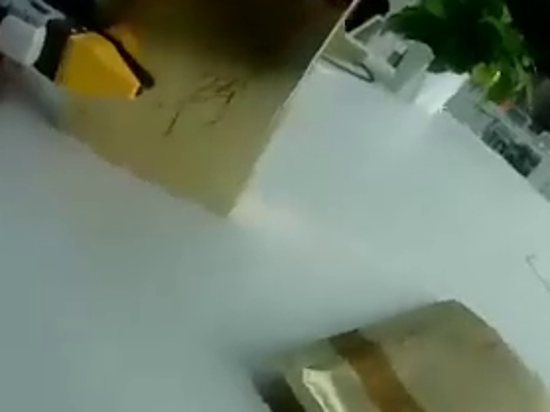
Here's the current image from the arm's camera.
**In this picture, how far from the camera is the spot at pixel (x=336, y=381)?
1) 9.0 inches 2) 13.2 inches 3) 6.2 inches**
3) 6.2 inches

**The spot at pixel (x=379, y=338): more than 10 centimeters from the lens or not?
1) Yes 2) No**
1) Yes

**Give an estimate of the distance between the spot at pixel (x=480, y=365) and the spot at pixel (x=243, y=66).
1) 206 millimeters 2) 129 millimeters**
1) 206 millimeters

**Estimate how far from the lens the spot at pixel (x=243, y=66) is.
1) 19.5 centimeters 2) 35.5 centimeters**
1) 19.5 centimeters

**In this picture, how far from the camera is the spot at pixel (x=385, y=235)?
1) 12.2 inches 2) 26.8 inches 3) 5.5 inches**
1) 12.2 inches

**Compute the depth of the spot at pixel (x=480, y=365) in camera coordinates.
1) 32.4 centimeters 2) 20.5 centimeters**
2) 20.5 centimeters

